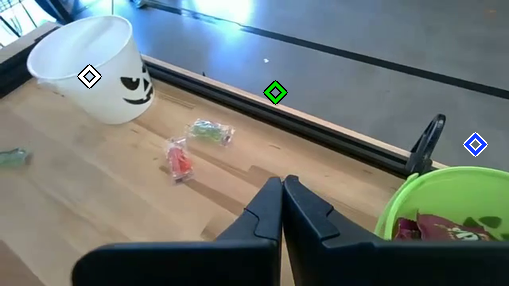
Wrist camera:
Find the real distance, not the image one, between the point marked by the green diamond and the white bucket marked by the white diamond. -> Somewhere around 137.5cm.
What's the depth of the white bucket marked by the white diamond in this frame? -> 33.3cm or so.
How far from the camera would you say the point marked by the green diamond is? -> Its depth is about 164.8cm.
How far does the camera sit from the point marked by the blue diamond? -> The point marked by the blue diamond sits about 128.6cm away.
